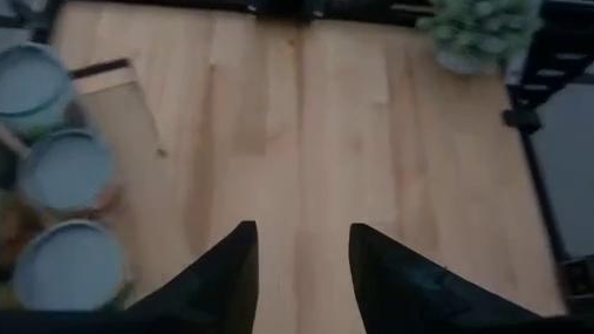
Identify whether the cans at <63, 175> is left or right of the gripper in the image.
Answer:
left
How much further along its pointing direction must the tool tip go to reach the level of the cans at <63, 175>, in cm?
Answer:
16.4 centimeters
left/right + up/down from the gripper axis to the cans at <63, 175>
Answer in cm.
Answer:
left: 16.7 centimeters and down: 3.7 centimeters
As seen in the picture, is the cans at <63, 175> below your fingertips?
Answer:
no
